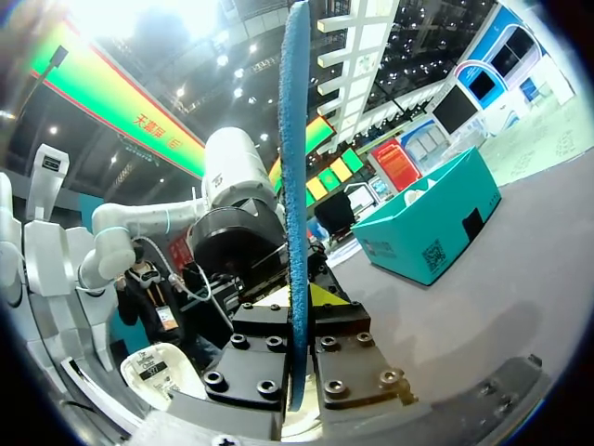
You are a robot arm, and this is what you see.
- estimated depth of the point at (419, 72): 6.24 meters
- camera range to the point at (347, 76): 6.09 meters
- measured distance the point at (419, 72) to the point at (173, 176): 11.59 meters
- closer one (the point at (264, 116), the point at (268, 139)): the point at (264, 116)
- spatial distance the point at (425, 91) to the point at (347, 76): 4.43 meters
